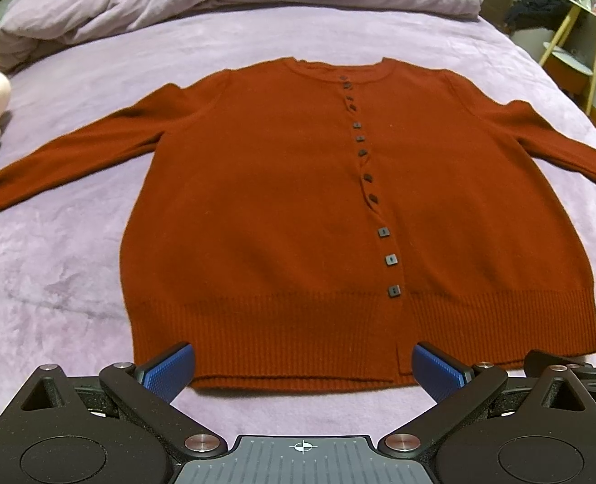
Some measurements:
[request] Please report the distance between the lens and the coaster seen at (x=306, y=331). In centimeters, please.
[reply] No coaster visible.
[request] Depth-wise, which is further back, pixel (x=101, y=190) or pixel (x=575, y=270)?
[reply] Pixel (x=101, y=190).
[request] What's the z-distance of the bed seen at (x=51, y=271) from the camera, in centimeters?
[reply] Approx. 28 cm.
